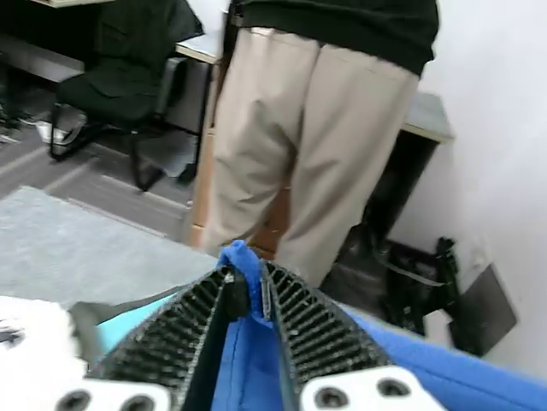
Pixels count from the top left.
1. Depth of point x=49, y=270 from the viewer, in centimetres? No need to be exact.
Depth: 57 centimetres.
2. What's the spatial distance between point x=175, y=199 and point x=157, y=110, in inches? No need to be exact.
15 inches or so.
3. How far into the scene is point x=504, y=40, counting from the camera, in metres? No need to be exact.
Somewhere near 1.26 metres.
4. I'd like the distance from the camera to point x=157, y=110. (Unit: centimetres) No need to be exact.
163 centimetres, roughly.
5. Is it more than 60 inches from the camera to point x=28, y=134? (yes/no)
yes
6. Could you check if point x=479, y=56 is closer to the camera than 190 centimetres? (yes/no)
yes
